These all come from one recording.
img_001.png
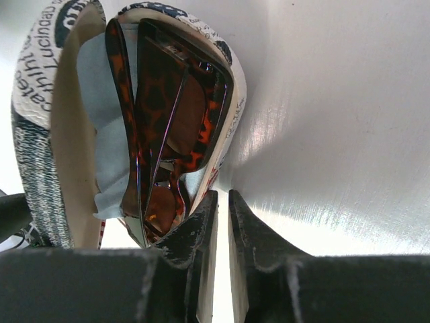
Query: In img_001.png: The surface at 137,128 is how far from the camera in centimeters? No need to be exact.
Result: 13
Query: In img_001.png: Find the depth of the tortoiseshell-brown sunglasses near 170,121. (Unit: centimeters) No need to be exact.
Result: 12
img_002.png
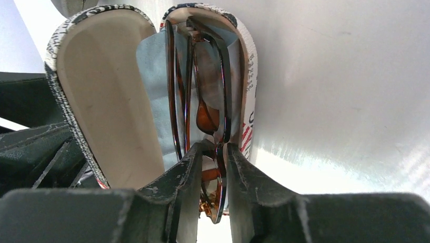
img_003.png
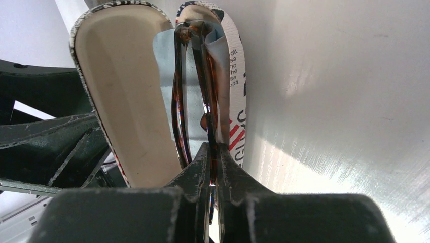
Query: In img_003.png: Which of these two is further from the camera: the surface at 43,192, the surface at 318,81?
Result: surface at 43,192
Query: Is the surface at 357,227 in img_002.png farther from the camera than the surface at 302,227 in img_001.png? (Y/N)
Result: N
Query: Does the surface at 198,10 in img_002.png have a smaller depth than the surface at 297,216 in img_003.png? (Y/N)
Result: N
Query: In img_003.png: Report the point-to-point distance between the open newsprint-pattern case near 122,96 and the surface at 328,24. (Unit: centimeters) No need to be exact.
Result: 12
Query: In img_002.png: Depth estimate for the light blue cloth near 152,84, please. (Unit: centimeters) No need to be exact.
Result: 13
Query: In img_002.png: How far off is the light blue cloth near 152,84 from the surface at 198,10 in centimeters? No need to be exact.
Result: 5
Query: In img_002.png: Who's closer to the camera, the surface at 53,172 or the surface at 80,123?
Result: surface at 80,123
